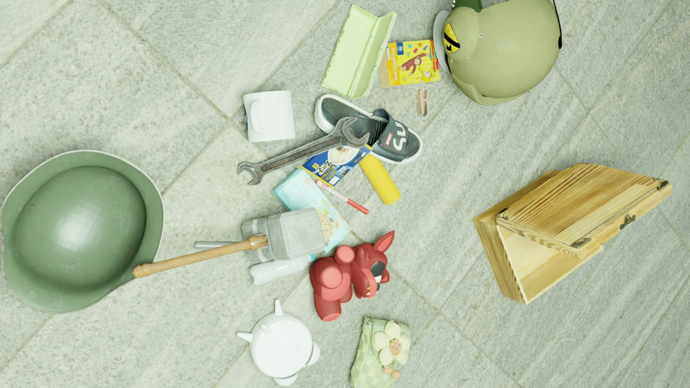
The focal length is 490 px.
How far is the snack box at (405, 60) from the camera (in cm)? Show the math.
Endpoints: (379, 66), (439, 66)
Actual size ≈ 13.1 cm
Apparent size = 439 − 379 = 60 px
Depth = focal length × actual size / apparent size = 490 × 13.1 / 60 = 107.0 cm
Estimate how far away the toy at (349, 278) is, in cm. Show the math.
Endpoints: (311, 283), (394, 234)
Actual size ≈ 20.5 cm
Apparent size = √((394 − 311)² + (283 − 234)²) = 96 px
Depth = focal length × actual size / apparent size = 490 × 20.5 / 96 = 104.6 cm
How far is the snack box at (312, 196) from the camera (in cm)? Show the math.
Endpoints: (286, 177), (341, 240)
Actual size ≈ 17.6 cm
Apparent size = √((341 − 286)² + (240 − 177)²) = 84 px
Depth = focal length × actual size / apparent size = 490 × 17.6 / 84 = 102.7 cm
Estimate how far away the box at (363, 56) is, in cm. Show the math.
Endpoints: (371, 13), (341, 95)
Actual size ≈ 18.0 cm
Apparent size = √((371 − 341)² + (95 − 13)²) = 87 px
Depth = focal length × actual size / apparent size = 490 × 18.0 / 87 = 101.4 cm
